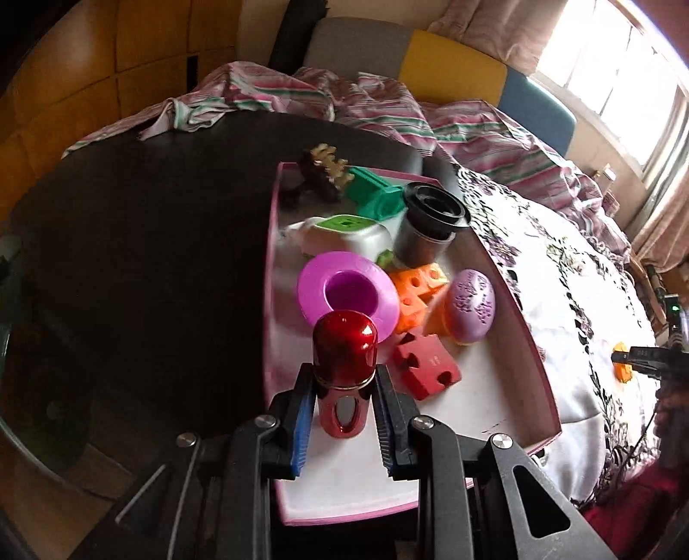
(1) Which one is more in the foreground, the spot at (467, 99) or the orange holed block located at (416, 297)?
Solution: Looks like the orange holed block located at (416, 297).
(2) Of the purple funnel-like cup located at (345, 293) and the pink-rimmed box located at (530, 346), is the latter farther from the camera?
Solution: Yep
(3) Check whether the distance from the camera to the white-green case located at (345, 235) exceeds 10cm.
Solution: Yep
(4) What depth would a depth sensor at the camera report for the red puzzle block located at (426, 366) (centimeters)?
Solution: About 15.5cm from the camera.
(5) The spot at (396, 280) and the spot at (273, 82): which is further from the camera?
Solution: That's the spot at (273, 82).
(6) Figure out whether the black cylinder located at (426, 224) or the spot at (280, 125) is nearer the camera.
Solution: The black cylinder located at (426, 224) is the nearer one.
